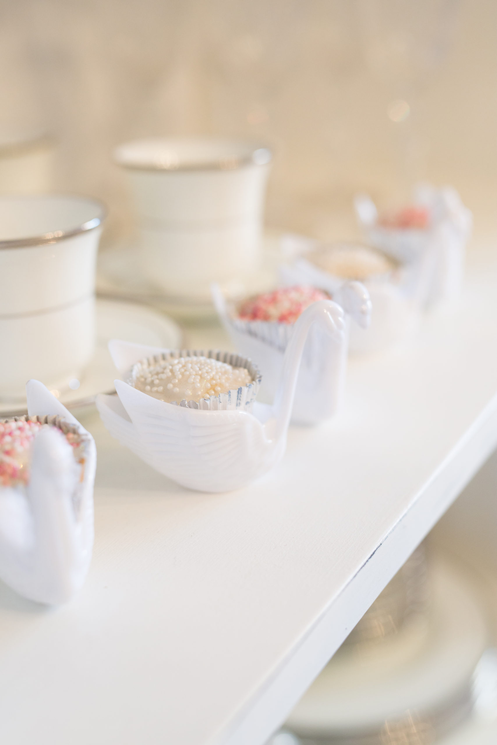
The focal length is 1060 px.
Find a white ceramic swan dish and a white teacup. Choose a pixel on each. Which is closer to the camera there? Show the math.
White ceramic swan dish: at (211, 432), depth ≈ 36.7 cm
White teacup: at (197, 209), depth ≈ 51.5 cm
Comparison: 36.7 < 51.5
Closer: white ceramic swan dish
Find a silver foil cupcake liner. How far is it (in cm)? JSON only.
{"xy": [210, 402], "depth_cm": 37.0}
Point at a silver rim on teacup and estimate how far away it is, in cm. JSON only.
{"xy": [208, 165], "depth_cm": 50.1}
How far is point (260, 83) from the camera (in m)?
0.719
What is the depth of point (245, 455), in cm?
37.5
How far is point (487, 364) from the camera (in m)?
0.477
